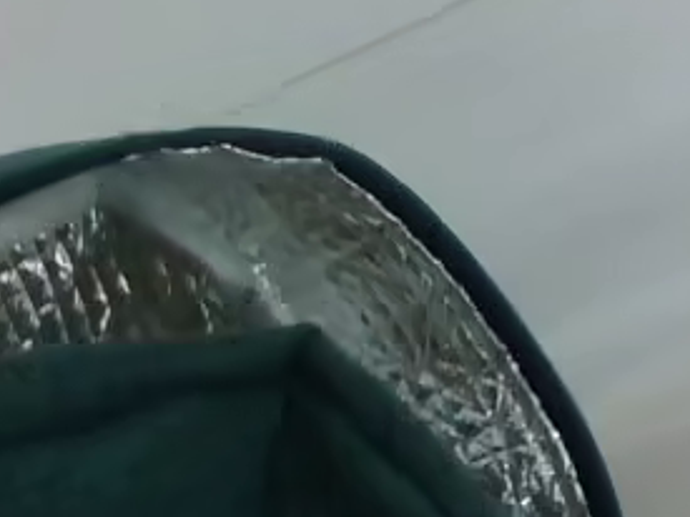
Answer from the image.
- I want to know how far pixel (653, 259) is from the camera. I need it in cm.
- 97.1 centimeters
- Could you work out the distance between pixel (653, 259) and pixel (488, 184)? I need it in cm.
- 23.7 centimeters
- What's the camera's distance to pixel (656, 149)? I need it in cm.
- 81.1 centimeters
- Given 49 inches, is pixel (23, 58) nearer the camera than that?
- yes
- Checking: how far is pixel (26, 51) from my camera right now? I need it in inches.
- 20.5 inches
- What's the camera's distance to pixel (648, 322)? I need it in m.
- 1.095 meters
